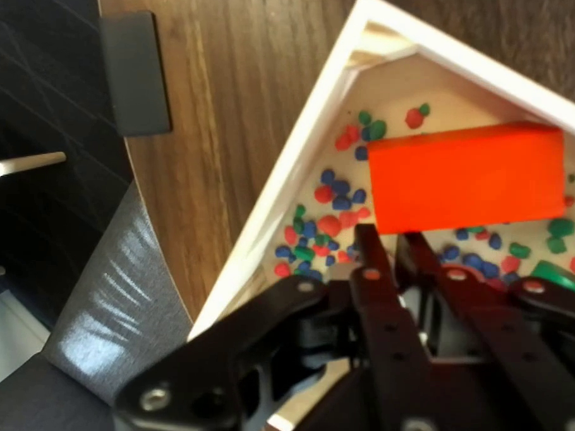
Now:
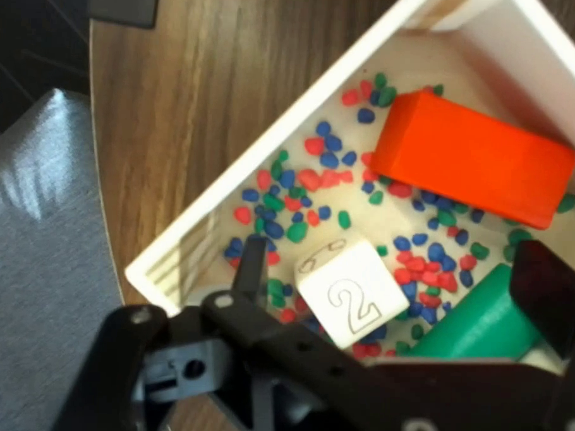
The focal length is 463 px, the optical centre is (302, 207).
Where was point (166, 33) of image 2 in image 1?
[183, 132]
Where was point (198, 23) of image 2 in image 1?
[206, 115]
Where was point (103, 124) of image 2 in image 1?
[156, 219]
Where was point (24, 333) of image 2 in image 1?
hidden
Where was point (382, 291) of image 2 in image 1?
hidden
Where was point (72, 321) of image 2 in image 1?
hidden
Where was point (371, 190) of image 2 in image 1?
hidden
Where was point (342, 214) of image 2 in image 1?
hidden
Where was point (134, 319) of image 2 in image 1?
on the gripper
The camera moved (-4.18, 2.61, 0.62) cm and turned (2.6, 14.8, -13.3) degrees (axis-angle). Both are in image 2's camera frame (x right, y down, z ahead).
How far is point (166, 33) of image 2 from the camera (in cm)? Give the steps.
Match in image 1: (183, 132)
Lens distortion: small
Corrected for the turn = (183, 132) rotated by (-2.6, -14.8, 13.3) degrees = (67, 104)
Disparity in x = 67 − 166 = -99 px
Pixels from centre = 67 − 302 = -235 px
Depth = (focal length × move right − pixels from centre × move ahead) ÷ disparity = (463 × (-4.18) − (-235) × 0.62) ÷ (-99) = (-1935.34 − (-145.7)) ÷ (-99) = -1789.64 ÷ (-99) = 18.1 cm
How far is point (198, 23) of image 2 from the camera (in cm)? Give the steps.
Match in image 1: (206, 115)
Lens distortion: small
Corrected for the turn = (206, 115) rotated by (-2.6, -14.8, 13.3) degrees = (98, 94)
Disparity in x = 98 − 198 = -100 px
Pixels from centre = 98 − 302 = -204 px
Depth = (focal length × move right − pixels from centre × move ahead) ÷ disparity = (463 × (-4.18) − (-204) × 0.62) ÷ (-100) = (-1935.34 − (-126.48)) ÷ (-100) = -1808.86 ÷ (-100) = 18.1 cm
